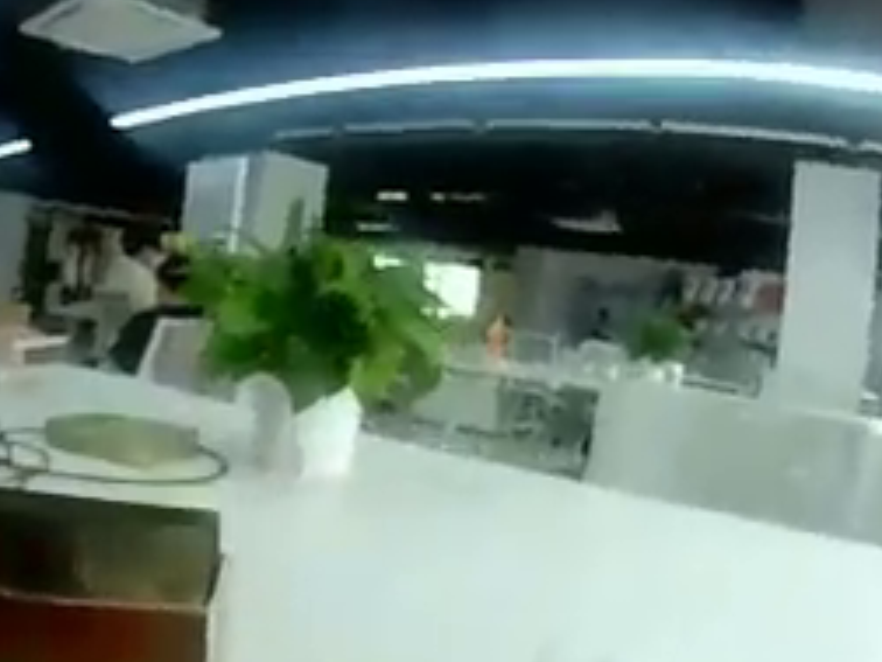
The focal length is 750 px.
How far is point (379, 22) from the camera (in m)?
3.782
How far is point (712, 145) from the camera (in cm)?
508.5
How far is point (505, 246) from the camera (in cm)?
580.8
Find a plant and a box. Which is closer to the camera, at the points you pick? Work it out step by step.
Plant: at (316, 313), depth ≈ 86.0 cm
Box: at (19, 635), depth ≈ 16.9 cm
Depths: 16.9 < 86.0
Answer: box
